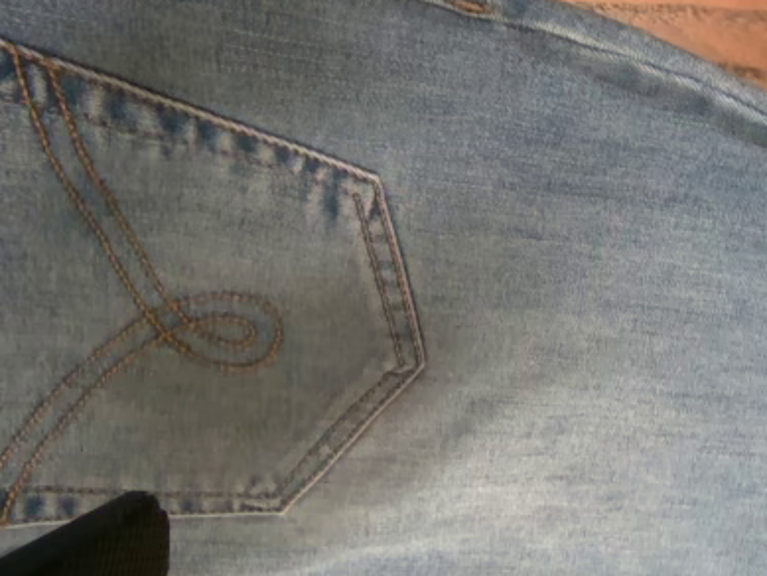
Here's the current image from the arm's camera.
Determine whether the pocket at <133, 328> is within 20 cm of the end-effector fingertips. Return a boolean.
True
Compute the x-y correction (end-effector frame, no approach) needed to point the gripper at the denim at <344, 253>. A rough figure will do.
Left by 4 cm, up by 0 cm.
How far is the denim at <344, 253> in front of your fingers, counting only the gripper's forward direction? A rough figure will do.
Approx. 11 cm.
